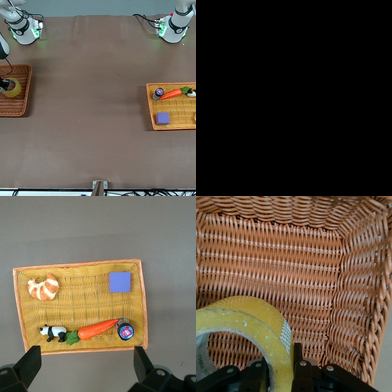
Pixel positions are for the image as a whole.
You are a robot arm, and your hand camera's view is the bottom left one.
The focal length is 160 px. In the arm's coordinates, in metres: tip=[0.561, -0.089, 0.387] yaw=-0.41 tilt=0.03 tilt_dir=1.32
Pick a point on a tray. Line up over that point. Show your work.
Tray: at (79, 264)
Spot straight below the gripper: (95, 307)
Error right in the image: about -0.043 m
Error up in the image: about 0.136 m
Image right, in the arm's axes = (cos(yaw), sin(yaw)) = (cos(-0.41), sin(-0.41)) = (0.917, -0.399)
Image up, in the arm's axes = (-sin(yaw), cos(yaw)) = (0.399, 0.917)
Move = error right * image right + error up * image up = -0.043 * (0.917, -0.399) + 0.136 * (0.399, 0.917) = (0.015, 0.142) m
New position = tip + move = (0.561, -0.089) + (0.015, 0.142) = (0.576, 0.053) m
Distance to move = sqrt(0.015^2 + 0.142^2) = 0.143 m
Lined up before the move (within 0.02 m)? 0.143 >= 0.02, so no
